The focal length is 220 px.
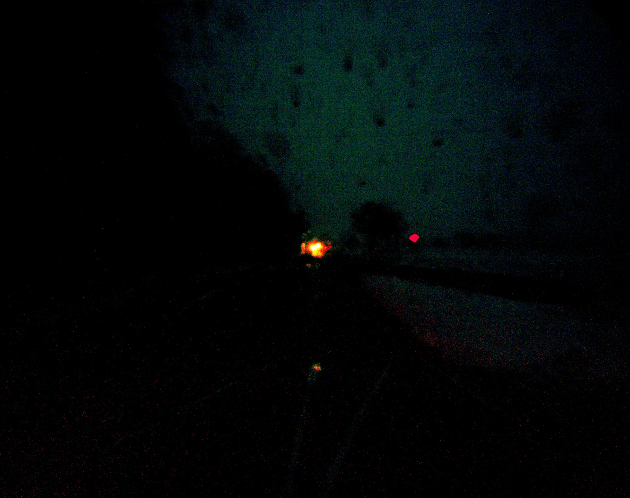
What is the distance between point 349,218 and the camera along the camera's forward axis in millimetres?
46367

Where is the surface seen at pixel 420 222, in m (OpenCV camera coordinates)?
(8.84, -2.45, 18.70)

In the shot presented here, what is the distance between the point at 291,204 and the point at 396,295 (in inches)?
1690

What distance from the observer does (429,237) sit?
60.4 ft

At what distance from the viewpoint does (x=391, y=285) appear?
868 centimetres

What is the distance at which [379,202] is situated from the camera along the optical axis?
111 ft

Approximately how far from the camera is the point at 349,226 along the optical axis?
44791mm

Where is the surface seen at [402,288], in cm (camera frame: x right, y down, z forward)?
(305, 132, 783)

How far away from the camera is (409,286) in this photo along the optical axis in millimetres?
8351

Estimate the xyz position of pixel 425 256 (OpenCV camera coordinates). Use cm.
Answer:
(1107, 52, 2249)

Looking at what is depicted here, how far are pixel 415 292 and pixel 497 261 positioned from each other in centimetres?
1288

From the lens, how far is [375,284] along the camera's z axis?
902 centimetres

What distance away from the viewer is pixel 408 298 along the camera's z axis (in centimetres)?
636

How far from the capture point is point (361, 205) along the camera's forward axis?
4005cm
